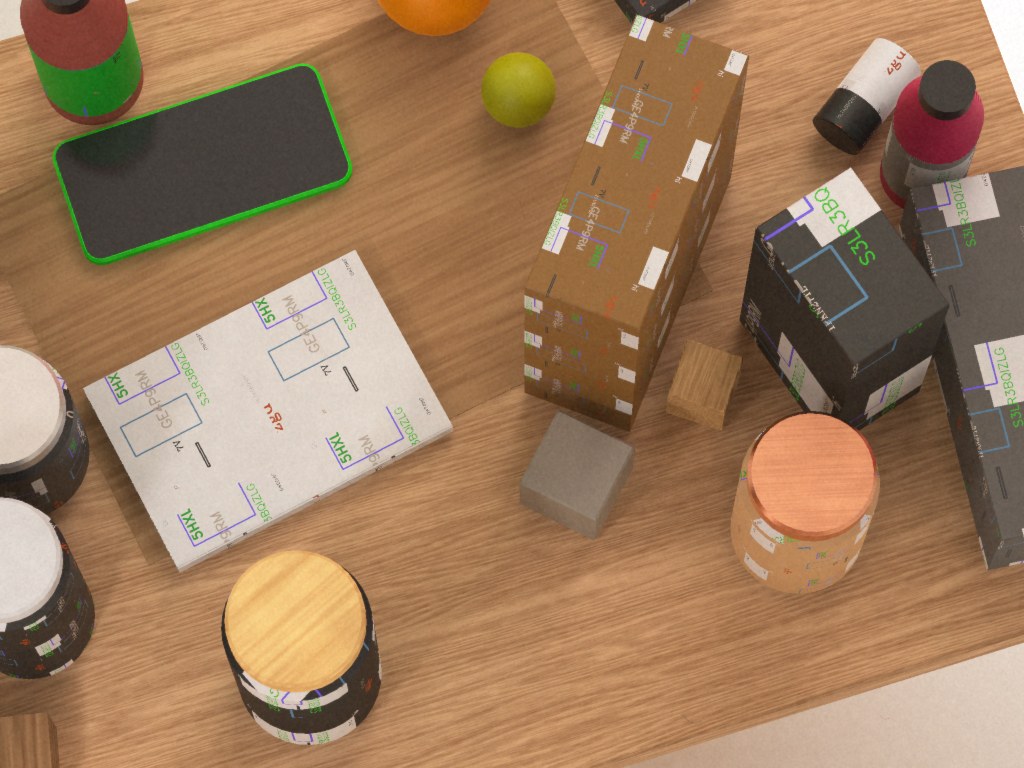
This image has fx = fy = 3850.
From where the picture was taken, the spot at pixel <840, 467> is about 2.03 m away.
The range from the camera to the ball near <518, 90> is 2.18 m.
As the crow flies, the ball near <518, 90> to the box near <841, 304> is 0.27 m.
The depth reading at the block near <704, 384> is 2.14 m.
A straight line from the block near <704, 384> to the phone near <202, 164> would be 0.32 m long.
